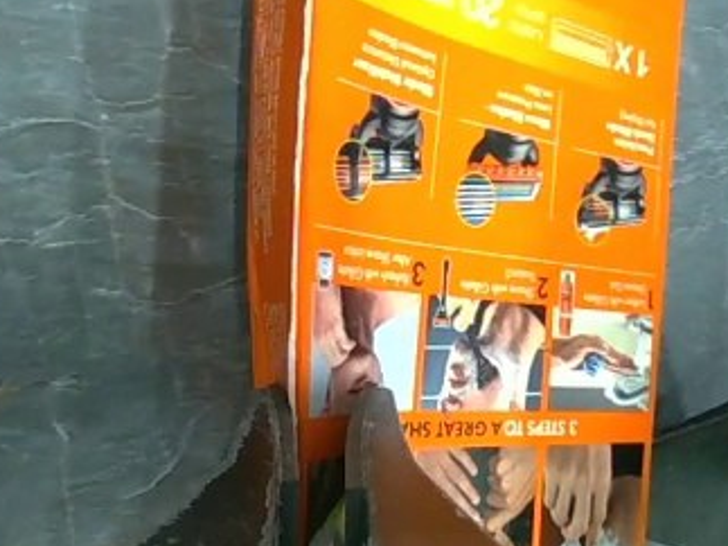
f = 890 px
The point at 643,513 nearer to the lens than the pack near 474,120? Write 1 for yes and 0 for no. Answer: 0
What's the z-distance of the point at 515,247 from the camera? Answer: Maybe 7 inches.
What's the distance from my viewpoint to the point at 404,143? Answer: 6 inches.
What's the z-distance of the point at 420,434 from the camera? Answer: 6 inches or so.
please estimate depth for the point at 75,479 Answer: About 6 inches.
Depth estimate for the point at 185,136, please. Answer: I'd say 6 inches.
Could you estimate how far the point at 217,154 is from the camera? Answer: It's about 6 inches away.
